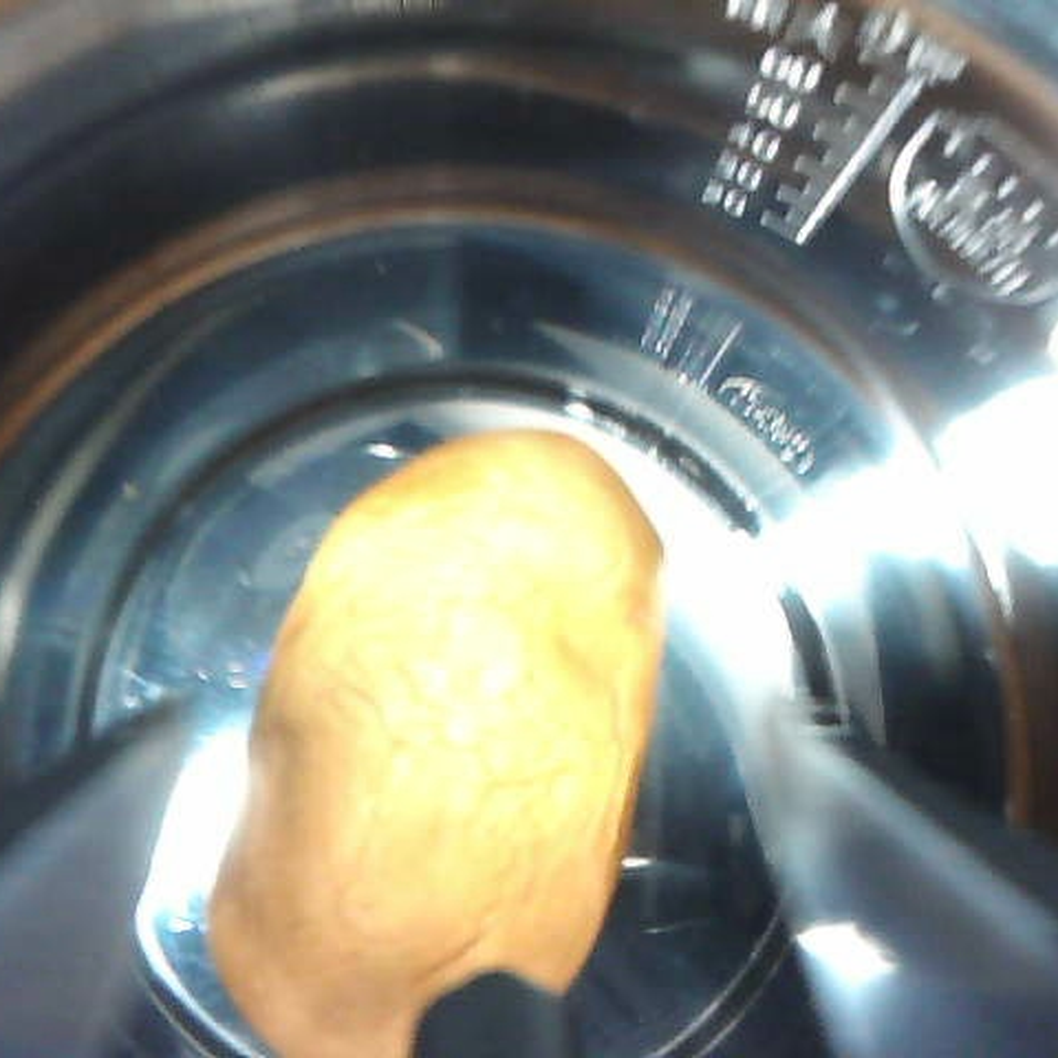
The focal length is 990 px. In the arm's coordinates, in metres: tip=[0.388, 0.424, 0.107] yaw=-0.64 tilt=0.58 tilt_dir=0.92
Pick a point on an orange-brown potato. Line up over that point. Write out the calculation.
Orange-brown potato: at (463, 684)
Going straight down, the gripper lands at: (479, 717)
Offset right in the picture ≈ -0.003 m
Offset up in the picture ≈ 0.002 m
Picture right, in the arm's axes = (cos(yaw), sin(yaw)) = (cos(-0.64), sin(-0.64)) = (0.802, -0.597)
Picture up, in the arm's axes = (-sin(yaw), cos(yaw)) = (0.597, 0.802)
Move = offset right · picture right + offset up · picture up = -0.003 · (0.802, -0.597) + 0.002 · (0.597, 0.802) = (-0.001, 0.003) m
Target = tip + move = (0.388, 0.424) + (-0.001, 0.003) = (0.387, 0.427) m
Length of the move = √((-0.001)² + 0.003²) = 0.003 m
Lined up already (within 0.02 m)? 0.003 < 0.02, so yes
